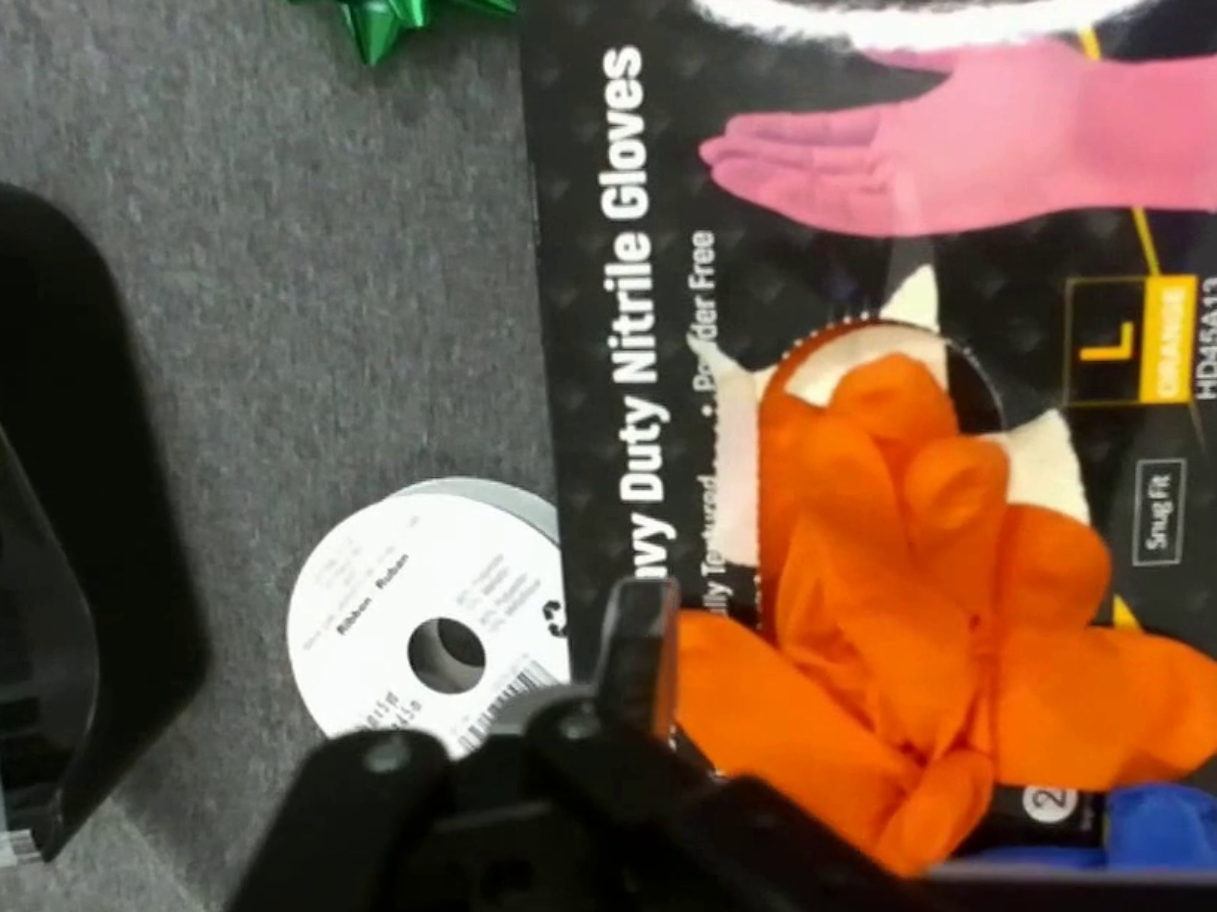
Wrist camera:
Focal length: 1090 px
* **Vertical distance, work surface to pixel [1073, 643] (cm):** 7.0
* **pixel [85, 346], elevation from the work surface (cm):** 1.7
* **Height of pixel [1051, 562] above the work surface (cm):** 6.9
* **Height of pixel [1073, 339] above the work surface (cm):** 6.0
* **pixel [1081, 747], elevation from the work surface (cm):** 7.1
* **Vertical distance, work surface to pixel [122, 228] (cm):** 0.0
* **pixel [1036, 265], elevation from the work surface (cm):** 6.0
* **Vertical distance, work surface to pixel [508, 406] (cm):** 0.0
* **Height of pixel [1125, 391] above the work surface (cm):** 6.0
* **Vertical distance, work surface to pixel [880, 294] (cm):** 6.0
